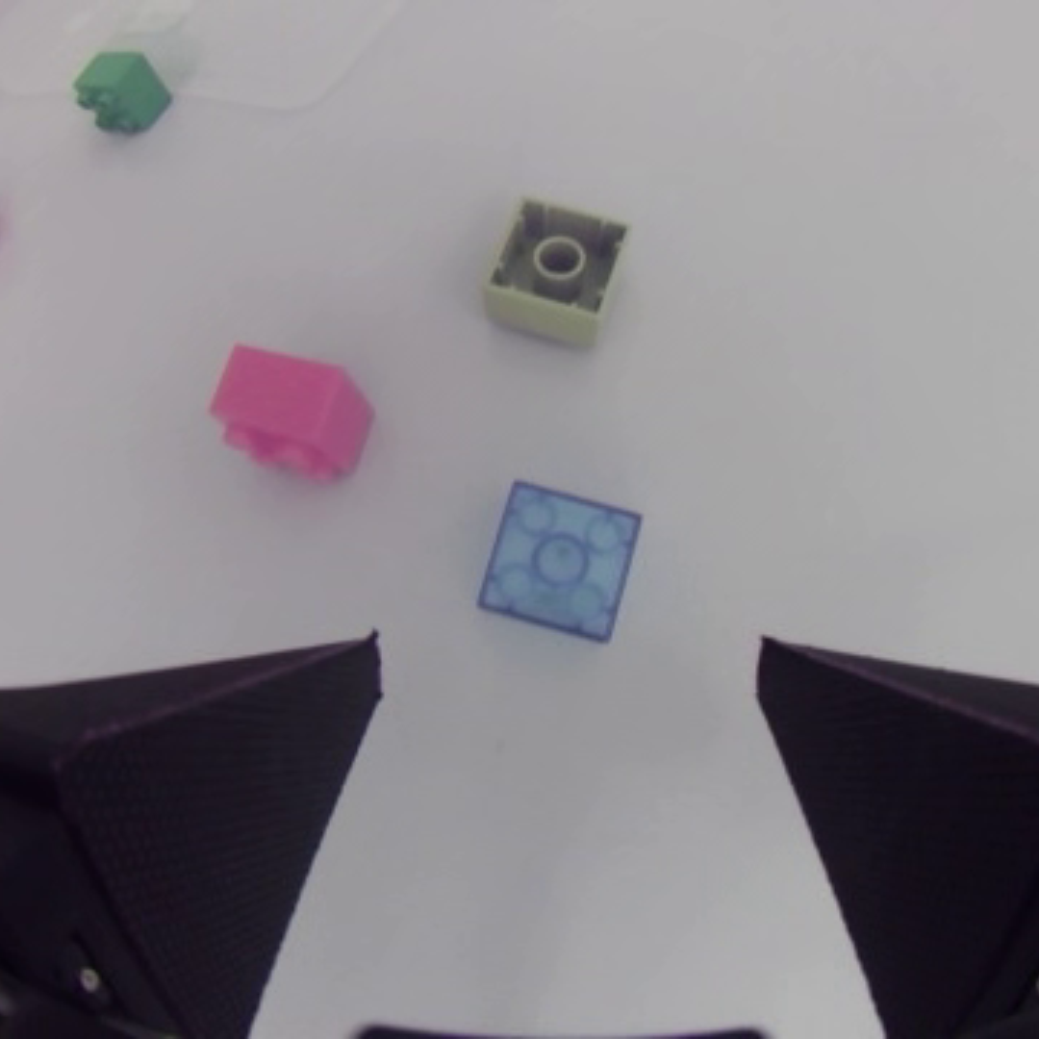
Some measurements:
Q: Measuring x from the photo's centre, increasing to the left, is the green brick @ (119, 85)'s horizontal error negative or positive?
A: positive
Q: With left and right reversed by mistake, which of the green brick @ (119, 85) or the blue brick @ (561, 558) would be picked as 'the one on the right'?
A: the green brick
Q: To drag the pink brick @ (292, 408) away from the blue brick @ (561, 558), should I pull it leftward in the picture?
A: yes
